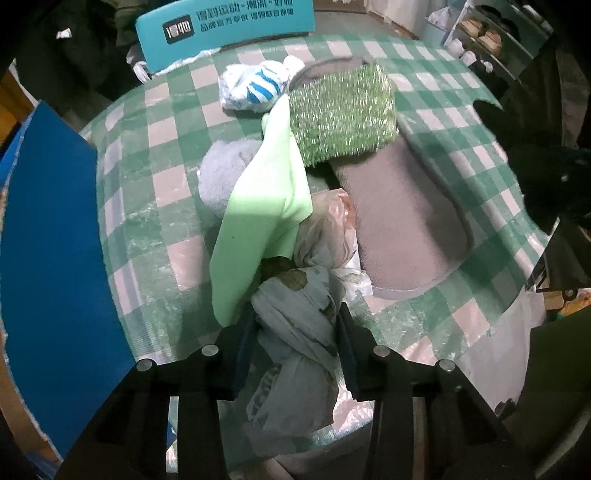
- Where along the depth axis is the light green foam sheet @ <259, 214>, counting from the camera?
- roughly 114 mm
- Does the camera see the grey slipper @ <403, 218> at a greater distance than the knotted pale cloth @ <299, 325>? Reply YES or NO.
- YES
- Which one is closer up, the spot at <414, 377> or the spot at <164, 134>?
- the spot at <414, 377>
